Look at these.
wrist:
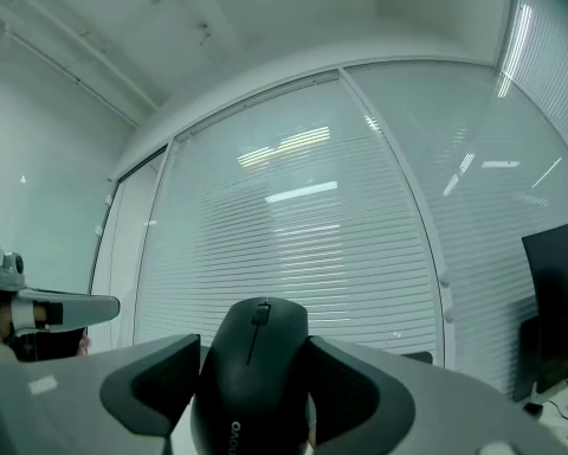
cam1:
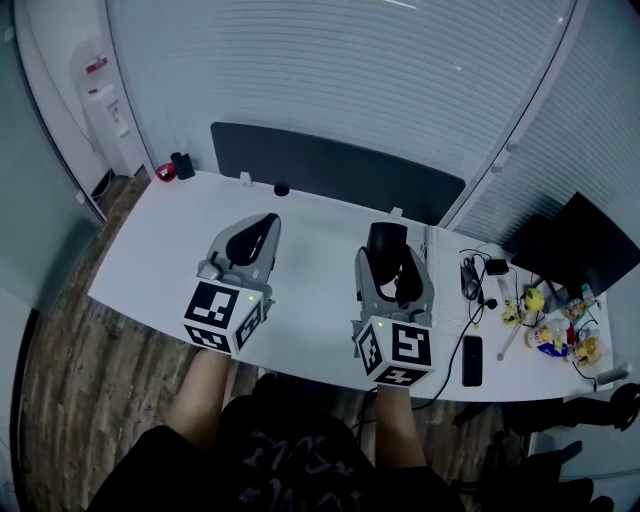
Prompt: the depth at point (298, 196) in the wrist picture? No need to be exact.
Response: 62 centimeters.

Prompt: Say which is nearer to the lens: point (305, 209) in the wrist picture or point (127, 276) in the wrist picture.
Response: Point (305, 209) in the wrist picture.

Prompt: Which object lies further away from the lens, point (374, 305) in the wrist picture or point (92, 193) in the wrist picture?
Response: Point (92, 193) in the wrist picture.

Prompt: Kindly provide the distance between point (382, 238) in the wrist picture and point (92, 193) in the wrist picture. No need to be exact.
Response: 217 centimeters.

